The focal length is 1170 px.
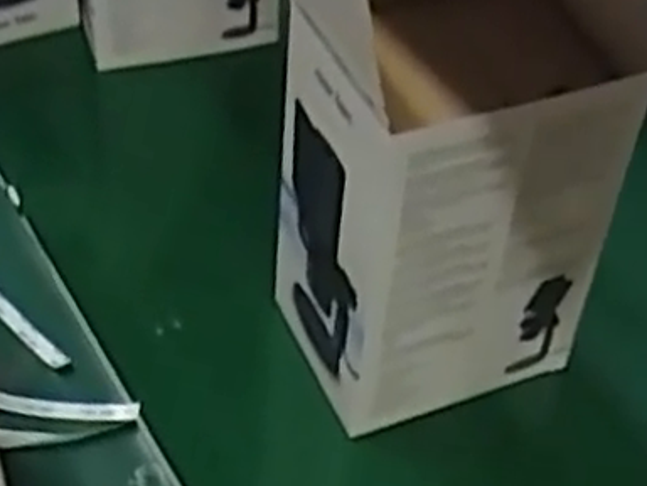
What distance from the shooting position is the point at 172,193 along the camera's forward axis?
94.2 cm

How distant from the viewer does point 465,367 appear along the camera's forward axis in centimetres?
68.9

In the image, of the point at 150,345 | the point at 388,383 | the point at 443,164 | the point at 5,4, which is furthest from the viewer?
the point at 5,4

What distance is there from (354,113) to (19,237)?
329 millimetres

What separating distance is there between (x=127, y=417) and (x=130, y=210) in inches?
11.90

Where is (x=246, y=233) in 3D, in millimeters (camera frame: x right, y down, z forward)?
(-61, -8, 930)

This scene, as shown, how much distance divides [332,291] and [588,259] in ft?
0.477

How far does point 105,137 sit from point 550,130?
0.478 meters

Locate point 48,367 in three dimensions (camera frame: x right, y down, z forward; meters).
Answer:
(-0.165, 0.074, 0.703)

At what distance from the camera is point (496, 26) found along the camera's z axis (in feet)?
1.973

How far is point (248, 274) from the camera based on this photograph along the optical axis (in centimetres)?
92.9

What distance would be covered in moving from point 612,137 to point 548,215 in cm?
5.6

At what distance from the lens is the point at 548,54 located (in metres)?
0.603

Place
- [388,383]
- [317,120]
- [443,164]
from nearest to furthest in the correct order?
[443,164] → [317,120] → [388,383]

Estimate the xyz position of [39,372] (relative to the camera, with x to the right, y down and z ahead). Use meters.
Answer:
(-0.170, 0.077, 0.702)

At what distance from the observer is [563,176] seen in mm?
594

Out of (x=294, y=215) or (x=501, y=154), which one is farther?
(x=294, y=215)

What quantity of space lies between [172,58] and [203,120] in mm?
56

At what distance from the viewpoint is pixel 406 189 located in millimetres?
547

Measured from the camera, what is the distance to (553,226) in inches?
24.74

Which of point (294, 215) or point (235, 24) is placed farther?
point (235, 24)

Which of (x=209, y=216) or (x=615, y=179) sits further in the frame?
(x=209, y=216)

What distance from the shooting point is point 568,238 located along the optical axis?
2.115ft
